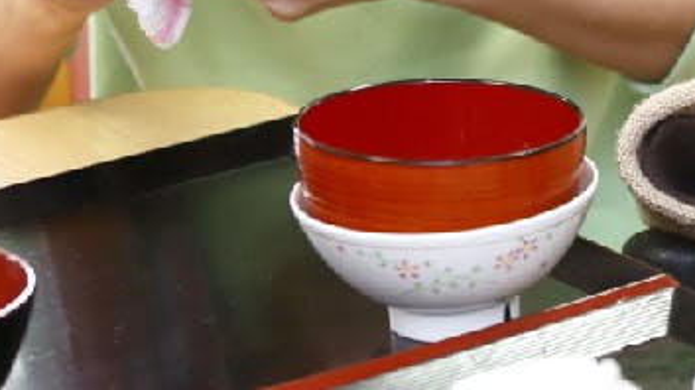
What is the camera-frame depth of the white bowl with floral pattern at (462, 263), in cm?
241.6
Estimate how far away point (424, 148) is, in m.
2.441
